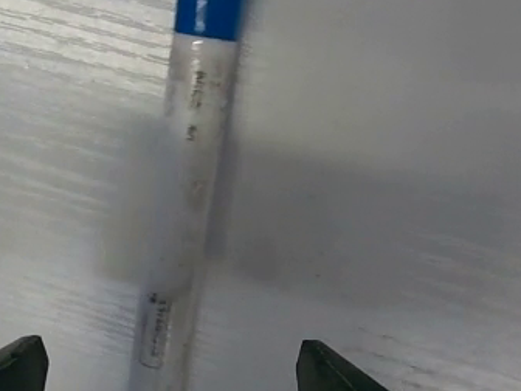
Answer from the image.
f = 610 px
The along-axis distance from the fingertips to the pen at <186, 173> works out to 1.4 inches.
